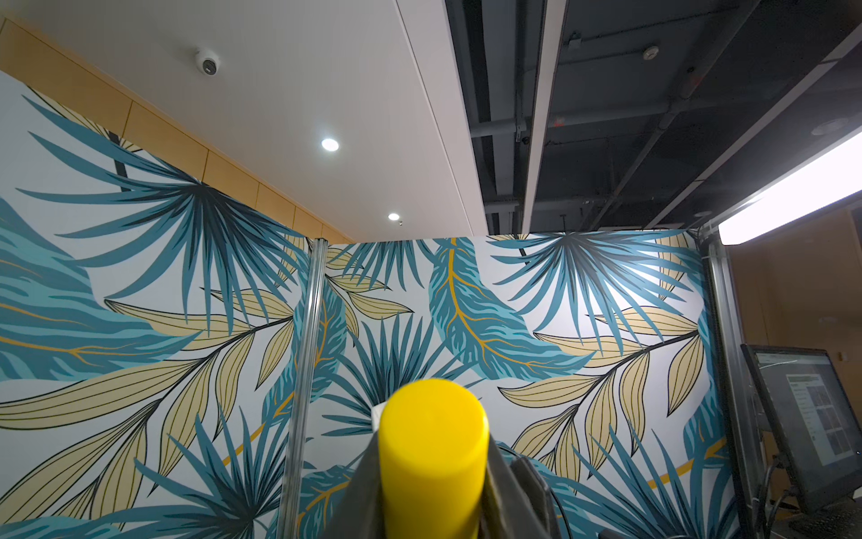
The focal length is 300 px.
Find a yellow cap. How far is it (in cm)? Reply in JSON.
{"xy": [432, 435], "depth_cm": 6.8}
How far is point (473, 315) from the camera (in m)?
0.80
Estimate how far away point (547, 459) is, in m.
0.69
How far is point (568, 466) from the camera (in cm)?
67.7
